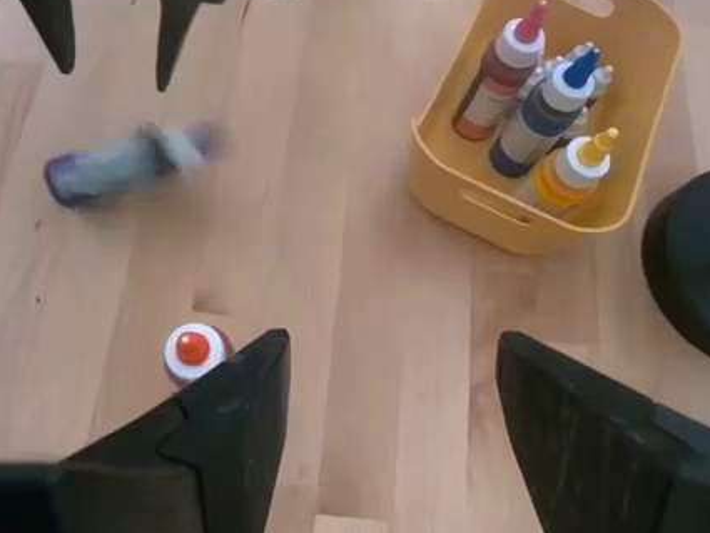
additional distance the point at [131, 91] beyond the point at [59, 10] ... 12.7 centimetres
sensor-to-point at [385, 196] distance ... 39.9 centimetres
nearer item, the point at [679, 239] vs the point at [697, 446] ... the point at [697, 446]
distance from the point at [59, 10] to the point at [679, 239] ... 41.6 centimetres
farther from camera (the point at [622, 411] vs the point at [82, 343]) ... the point at [82, 343]
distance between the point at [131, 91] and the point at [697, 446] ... 42.4 centimetres
